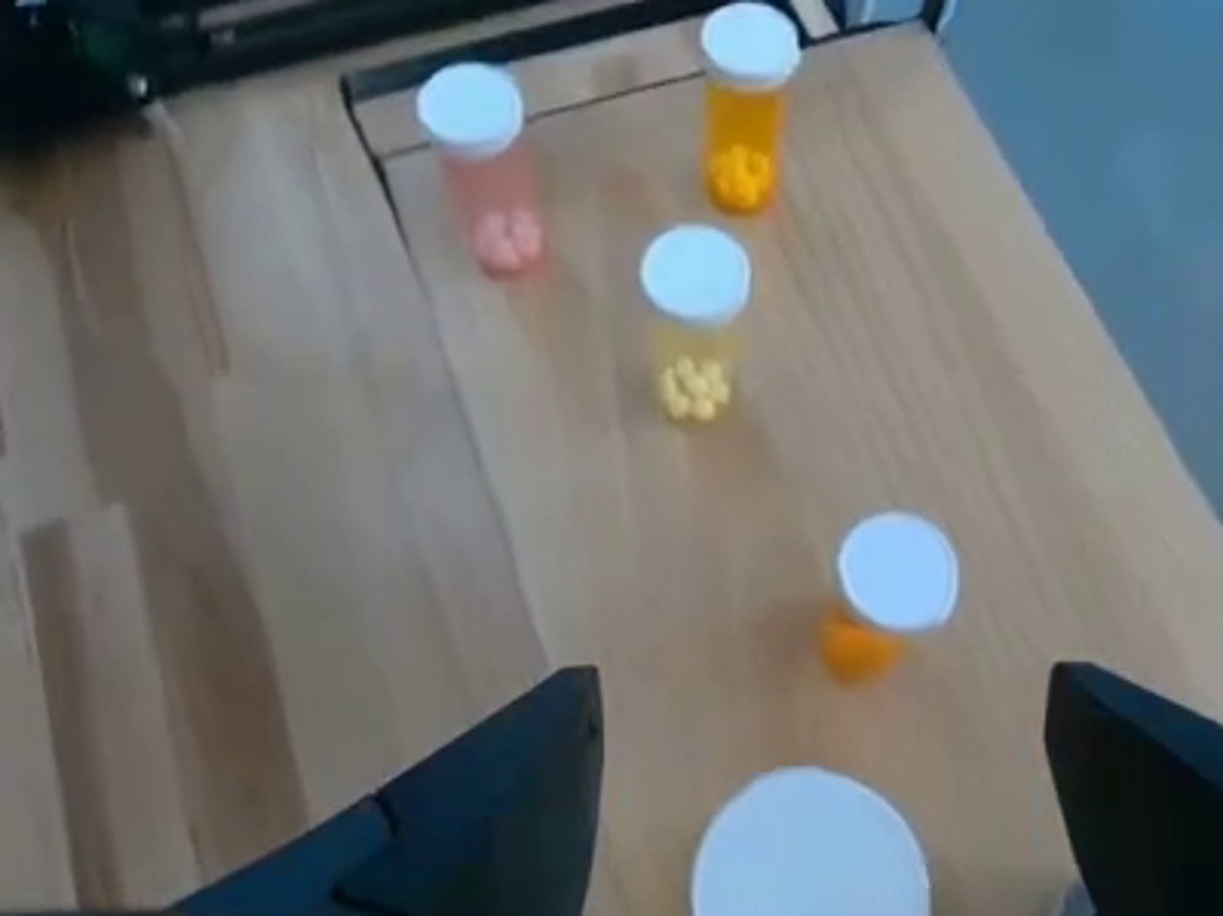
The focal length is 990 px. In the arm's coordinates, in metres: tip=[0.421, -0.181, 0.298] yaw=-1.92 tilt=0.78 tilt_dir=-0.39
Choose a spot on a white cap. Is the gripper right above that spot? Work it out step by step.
White cap: pixel (810, 880)
Where the gripper would land: (783, 817)
Offset right in the picture ≈ 0.005 m
Offset up in the picture ≈ -0.011 m
Picture right, in the arm's axes = (cos(yaw), sin(yaw)) = (cos(-1.92), sin(-1.92)) = (-0.342, -0.940)
Picture up, in the arm's axes = (-sin(yaw), cos(yaw)) = (0.940, -0.342)
Move = offset right * picture right + offset up * picture up = 0.005 * (-0.342, -0.940) + (-0.011) * (0.940, -0.342) = (-0.012, -0.001) m
Target = tip + move = (0.421, -0.181) + (-0.012, -0.001) = (0.409, -0.182) m
Length of the move = sqrt((-0.012)^2 + (-0.001)^2) = 0.012 m
Lined up (within 0.02 m)? 0.012 < 0.02, so yes
